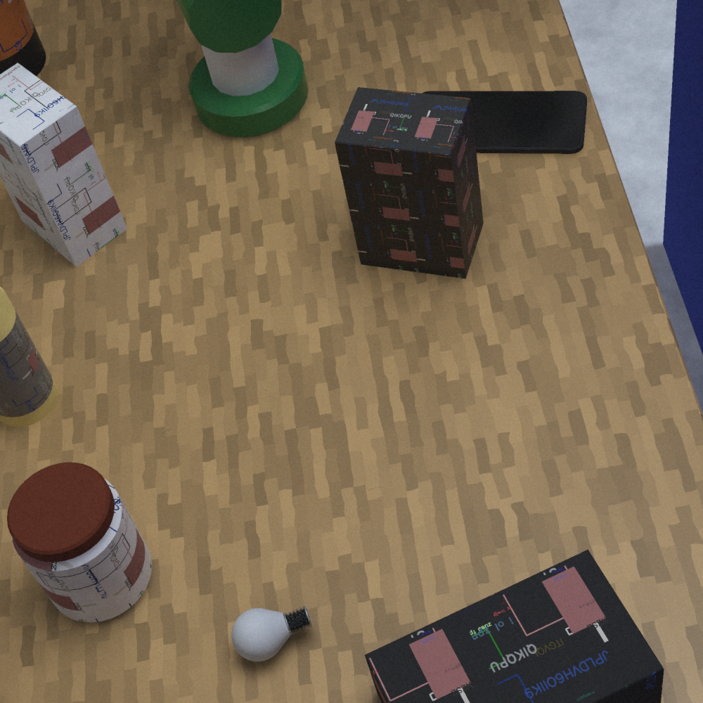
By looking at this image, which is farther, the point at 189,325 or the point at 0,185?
the point at 0,185

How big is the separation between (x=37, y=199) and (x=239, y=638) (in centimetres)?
45.3

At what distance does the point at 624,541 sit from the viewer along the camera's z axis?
38.96 inches

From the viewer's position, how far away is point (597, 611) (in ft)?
2.919

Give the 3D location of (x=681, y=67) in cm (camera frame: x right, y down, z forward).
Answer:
(45.0, -38.7, 183.4)

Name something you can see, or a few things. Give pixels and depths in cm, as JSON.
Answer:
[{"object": "box", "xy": [53, 168], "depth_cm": 115.3}]

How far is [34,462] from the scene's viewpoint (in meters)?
1.111

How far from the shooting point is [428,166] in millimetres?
1060

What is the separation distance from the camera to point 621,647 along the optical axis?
0.872 m

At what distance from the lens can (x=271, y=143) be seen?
1298mm

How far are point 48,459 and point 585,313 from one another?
0.461 m

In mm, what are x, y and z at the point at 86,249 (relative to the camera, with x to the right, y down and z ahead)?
(-243, -93, 1234)

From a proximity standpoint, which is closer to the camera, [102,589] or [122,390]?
[102,589]

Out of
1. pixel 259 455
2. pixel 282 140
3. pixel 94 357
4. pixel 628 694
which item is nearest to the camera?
pixel 628 694

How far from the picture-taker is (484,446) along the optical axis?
3.466 ft

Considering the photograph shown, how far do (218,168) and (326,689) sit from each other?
1.784 ft

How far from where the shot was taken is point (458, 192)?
1.086 meters

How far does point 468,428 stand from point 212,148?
41.8 centimetres
